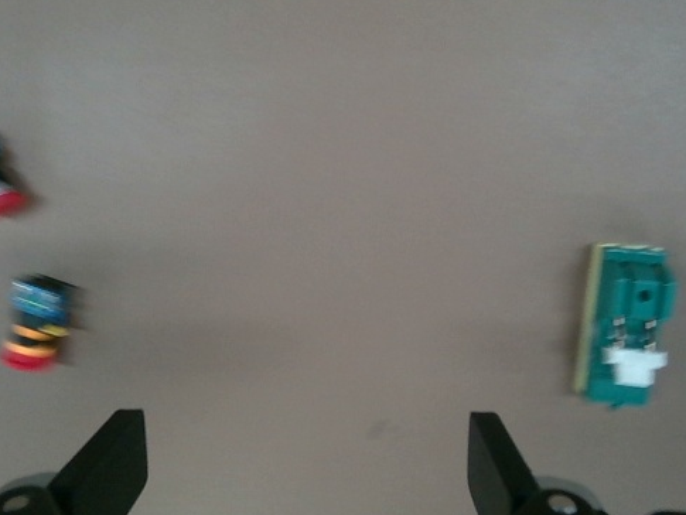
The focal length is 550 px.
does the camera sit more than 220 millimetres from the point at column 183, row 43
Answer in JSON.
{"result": true}

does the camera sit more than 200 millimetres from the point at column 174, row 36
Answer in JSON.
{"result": true}

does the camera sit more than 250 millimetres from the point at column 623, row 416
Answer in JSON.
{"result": true}

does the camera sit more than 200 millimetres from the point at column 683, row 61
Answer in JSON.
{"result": true}

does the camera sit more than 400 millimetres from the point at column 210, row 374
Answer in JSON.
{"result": true}

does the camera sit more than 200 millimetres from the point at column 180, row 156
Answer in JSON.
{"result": true}

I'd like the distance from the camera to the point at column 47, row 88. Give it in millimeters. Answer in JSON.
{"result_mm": 445}

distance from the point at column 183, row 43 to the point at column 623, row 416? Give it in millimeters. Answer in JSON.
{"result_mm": 467}

